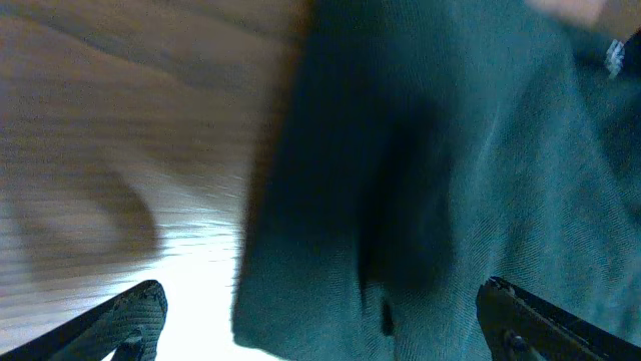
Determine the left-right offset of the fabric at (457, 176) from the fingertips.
Something like 2.4 in right.
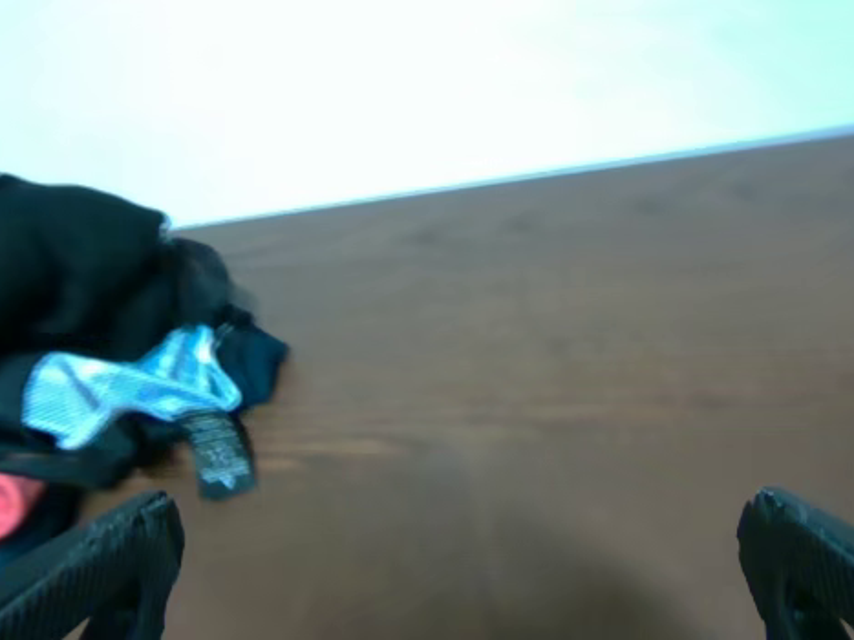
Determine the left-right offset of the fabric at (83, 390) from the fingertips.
Something like 7.5 in left.
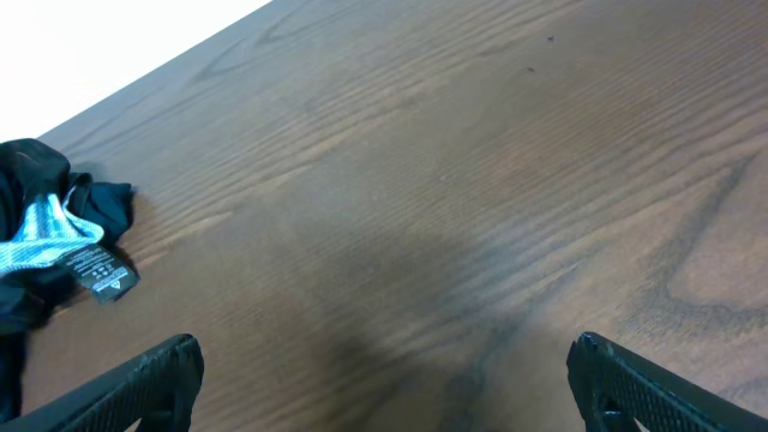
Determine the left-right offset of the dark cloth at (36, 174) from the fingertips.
Something like 11.3 in left.
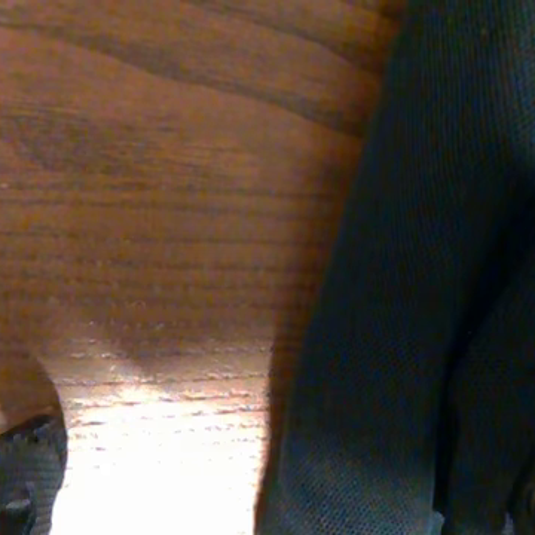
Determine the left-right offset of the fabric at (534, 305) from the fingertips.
Something like 2.1 in right.
